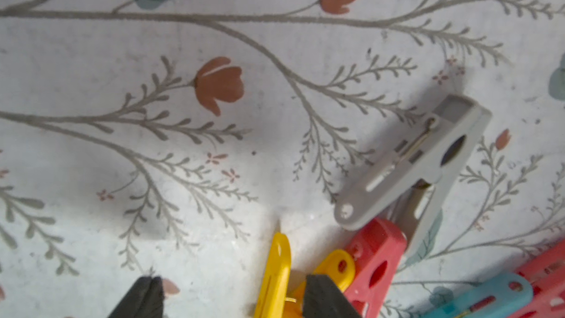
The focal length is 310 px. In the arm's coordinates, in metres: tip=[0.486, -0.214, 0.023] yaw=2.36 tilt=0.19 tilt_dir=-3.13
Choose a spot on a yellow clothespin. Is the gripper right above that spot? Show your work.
Yellow clothespin: pixel (274, 305)
Spot straight below the gripper: (233, 242)
Gap right in the image ≈ 0.012 m
Gap up in the image ≈ -0.013 m
Image right, in the arm's axes = (cos(yaw), sin(yaw)) = (cos(2.36), sin(2.36)) = (-0.710, 0.704)
Image up, in the arm's axes = (-sin(yaw), cos(yaw)) = (-0.704, -0.710)
Move = gap right · image right + gap up · image up = 0.012 · (-0.710, 0.704) + (-0.013) · (-0.704, -0.710) = (0.001, 0.018) m
Target = tip + move = (0.486, -0.214) + (0.001, 0.018) = (0.487, -0.196) m
Distance to move = √(0.001² + 0.018²) = 0.018 m
Lined up (within 0.02 m)? 0.018 < 0.02, so yes
